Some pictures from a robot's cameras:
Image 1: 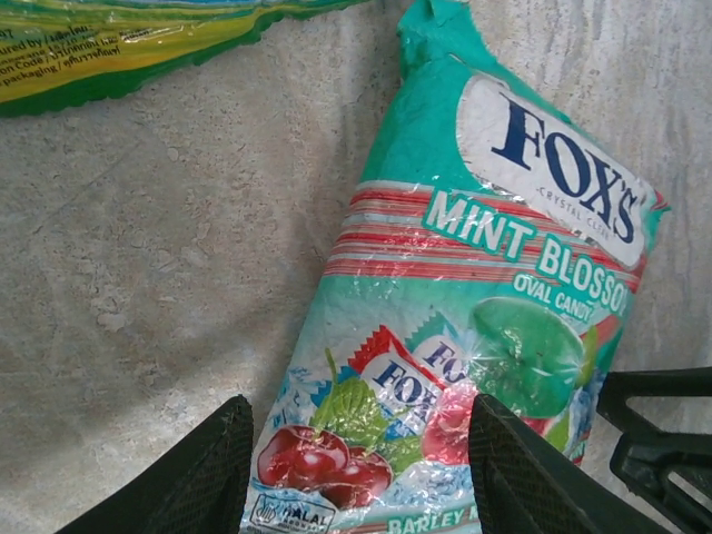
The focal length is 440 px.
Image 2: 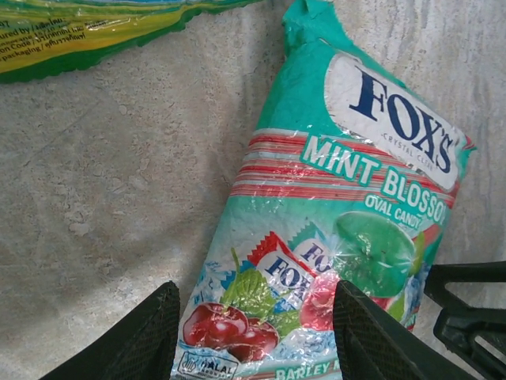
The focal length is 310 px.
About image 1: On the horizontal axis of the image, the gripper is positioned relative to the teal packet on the left.
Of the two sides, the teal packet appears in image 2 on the right.
